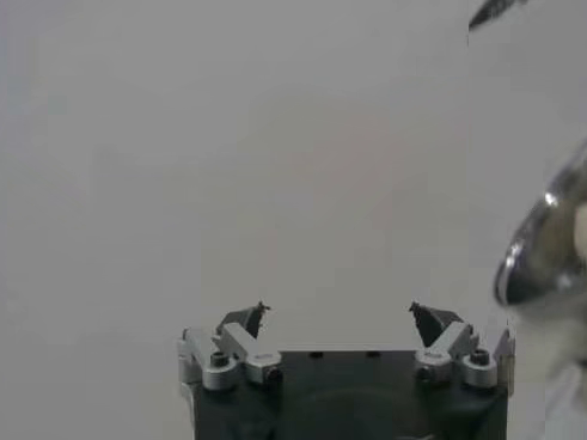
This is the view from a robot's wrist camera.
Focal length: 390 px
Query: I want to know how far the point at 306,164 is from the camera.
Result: approximately 62.9 centimetres
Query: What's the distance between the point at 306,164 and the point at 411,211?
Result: approximately 18.1 centimetres
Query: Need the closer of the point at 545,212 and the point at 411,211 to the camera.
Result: the point at 545,212
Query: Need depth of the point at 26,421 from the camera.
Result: approximately 60.5 centimetres
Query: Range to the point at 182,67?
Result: approximately 66.3 centimetres
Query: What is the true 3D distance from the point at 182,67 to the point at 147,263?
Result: approximately 32.5 centimetres
